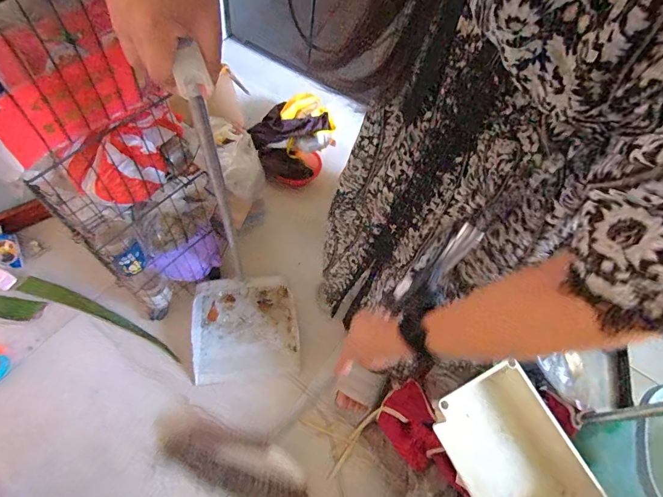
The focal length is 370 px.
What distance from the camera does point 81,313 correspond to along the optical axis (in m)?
0.99

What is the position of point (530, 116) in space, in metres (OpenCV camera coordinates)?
(0.165, -0.110, 0.324)

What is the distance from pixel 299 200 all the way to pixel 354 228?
60.7cm

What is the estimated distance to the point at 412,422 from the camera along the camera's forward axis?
0.82m

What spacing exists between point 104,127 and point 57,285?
73.4cm

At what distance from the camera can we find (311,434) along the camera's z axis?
2.936 ft

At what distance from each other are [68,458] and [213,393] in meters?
0.35

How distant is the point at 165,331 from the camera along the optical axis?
987 millimetres

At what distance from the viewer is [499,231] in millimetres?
452

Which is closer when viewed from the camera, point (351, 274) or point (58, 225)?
point (351, 274)

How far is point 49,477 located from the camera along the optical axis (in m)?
0.79

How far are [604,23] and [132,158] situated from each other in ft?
1.93

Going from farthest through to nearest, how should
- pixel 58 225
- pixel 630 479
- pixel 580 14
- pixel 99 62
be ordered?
pixel 58 225
pixel 630 479
pixel 99 62
pixel 580 14

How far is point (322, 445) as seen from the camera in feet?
2.91

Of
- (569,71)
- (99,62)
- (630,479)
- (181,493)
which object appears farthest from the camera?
(181,493)

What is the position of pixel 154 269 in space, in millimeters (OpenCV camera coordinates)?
(-403, 47, 814)

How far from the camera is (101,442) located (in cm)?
84.3

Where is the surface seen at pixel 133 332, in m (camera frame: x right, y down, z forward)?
(-0.547, 0.232, 0.984)

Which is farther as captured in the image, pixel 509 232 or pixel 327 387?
pixel 327 387

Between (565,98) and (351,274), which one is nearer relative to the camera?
(565,98)

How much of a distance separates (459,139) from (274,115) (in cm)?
98.9

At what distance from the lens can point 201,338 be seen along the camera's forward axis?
978mm

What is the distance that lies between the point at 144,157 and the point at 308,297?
2.358 feet
